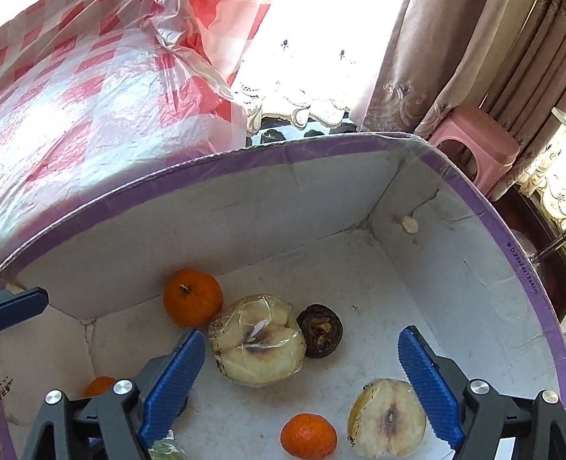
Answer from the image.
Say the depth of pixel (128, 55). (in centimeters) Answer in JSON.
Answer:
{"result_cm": 24.3}
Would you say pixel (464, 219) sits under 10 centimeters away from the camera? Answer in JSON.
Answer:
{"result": false}
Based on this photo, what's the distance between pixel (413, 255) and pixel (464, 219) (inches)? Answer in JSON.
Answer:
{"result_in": 2.6}
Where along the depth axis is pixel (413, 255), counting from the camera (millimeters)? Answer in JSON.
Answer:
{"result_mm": 217}
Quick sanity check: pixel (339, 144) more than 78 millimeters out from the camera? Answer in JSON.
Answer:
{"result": true}
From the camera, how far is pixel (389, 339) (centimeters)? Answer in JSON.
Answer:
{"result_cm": 20.2}
